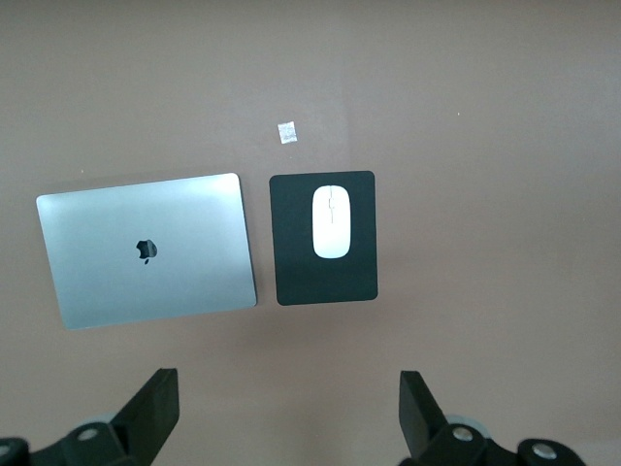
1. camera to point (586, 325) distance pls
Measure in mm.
636mm.
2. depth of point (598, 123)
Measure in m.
0.589m.
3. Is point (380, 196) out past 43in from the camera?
No.
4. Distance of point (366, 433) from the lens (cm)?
64.5cm.
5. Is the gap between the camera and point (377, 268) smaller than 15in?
No.
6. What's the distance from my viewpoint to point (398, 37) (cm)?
55.6cm.
